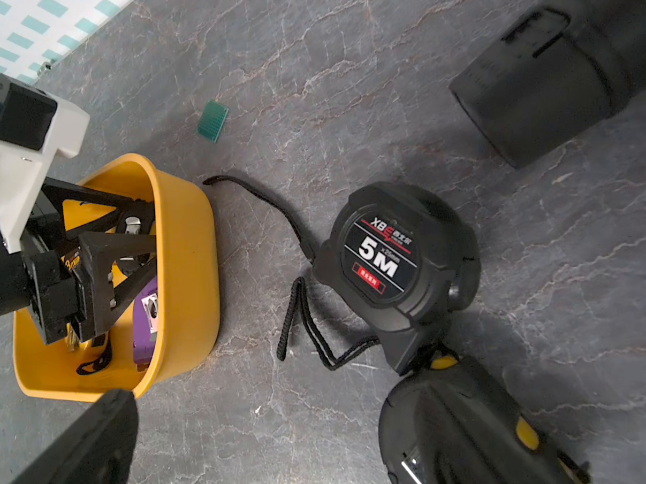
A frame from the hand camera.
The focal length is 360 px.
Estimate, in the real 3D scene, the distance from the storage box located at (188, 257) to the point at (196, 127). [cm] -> About 12.9 centimeters apart.
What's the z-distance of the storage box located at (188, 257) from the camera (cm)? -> I'd say 24.9 centimeters.
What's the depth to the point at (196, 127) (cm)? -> Depth: 31.4 centimeters.
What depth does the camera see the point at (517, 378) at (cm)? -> It's roughly 18.5 centimeters from the lens.
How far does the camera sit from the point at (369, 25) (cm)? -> 23.5 centimeters or so.
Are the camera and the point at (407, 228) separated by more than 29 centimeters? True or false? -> false
